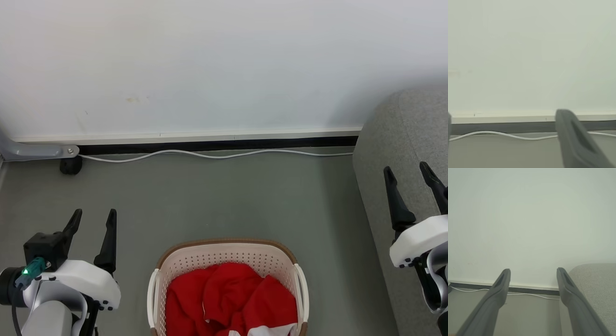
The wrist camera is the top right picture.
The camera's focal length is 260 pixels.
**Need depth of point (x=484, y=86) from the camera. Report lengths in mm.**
696 millimetres.

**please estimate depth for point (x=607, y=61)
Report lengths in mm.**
716 millimetres.

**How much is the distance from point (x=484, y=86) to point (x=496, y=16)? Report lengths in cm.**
19.3 centimetres.

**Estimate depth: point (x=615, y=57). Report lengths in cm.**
71.3 centimetres.

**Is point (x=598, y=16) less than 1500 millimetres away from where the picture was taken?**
Yes.

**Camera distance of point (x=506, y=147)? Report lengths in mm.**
750 millimetres.

